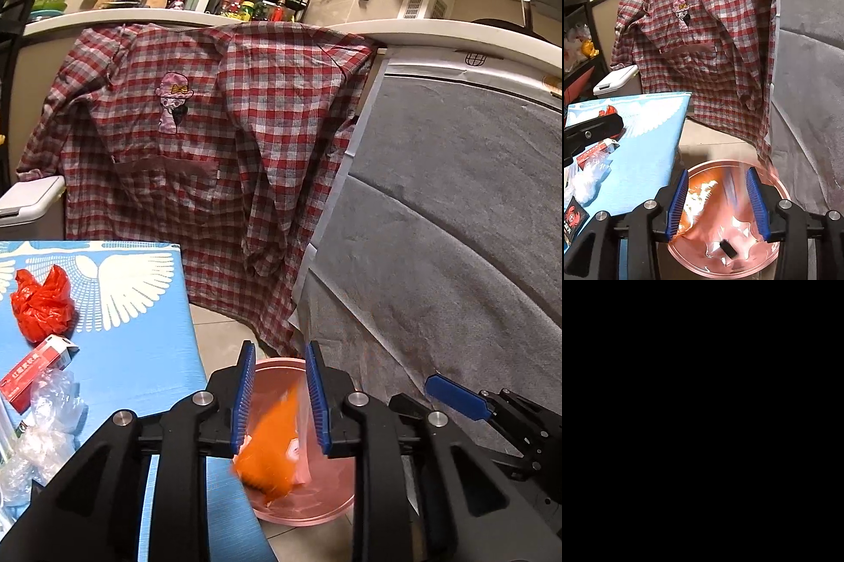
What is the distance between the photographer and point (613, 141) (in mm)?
386

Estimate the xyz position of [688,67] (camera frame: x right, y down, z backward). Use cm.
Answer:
(-7.4, -31.9, -70.2)

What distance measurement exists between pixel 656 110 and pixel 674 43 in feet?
1.283

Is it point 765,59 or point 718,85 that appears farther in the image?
point 718,85

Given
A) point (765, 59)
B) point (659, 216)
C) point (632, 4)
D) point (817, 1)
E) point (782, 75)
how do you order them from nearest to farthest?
point (659, 216) < point (817, 1) < point (782, 75) < point (765, 59) < point (632, 4)

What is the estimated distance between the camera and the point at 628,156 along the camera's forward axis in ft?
1.178

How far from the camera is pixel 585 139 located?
4.22 inches

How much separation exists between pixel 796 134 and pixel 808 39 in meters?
0.179

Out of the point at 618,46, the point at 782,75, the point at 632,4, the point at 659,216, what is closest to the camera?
the point at 659,216

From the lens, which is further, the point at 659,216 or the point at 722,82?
the point at 722,82

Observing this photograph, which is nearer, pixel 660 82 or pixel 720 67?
pixel 720 67

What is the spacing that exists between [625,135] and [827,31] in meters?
0.481

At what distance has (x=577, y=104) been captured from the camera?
1.714ft

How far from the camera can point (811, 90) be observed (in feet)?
0.719

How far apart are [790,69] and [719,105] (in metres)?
0.482

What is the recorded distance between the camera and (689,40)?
23.55 inches

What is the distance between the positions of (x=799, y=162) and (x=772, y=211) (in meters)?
0.258

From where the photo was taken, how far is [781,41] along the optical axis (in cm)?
30.2

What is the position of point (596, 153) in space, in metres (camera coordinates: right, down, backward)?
(-0.255, 0.034, -0.344)

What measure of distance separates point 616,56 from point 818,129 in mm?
940

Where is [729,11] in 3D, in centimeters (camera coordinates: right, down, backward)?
(6.5, -36.0, -37.4)

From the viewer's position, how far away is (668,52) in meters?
0.675

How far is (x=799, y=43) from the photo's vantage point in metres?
0.228
